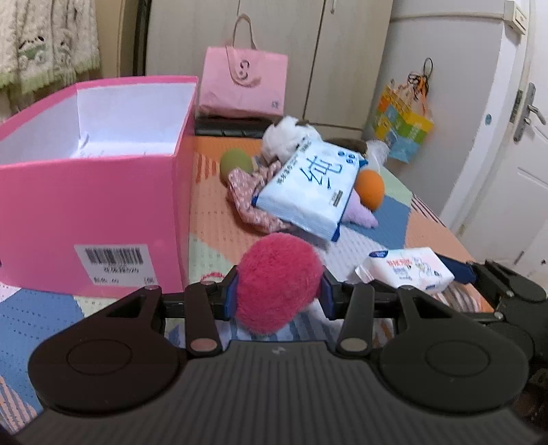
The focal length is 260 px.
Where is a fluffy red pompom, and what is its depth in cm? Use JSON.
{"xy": [279, 282], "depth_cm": 12.6}
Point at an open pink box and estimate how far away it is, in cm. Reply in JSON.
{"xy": [96, 191], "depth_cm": 10.1}
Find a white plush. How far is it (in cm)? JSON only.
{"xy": [286, 135], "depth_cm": 31.5}
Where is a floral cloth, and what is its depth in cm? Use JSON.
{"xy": [247, 202], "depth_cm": 22.6}
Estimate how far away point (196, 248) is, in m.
0.21
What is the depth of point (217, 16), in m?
0.76
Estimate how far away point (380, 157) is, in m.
0.32
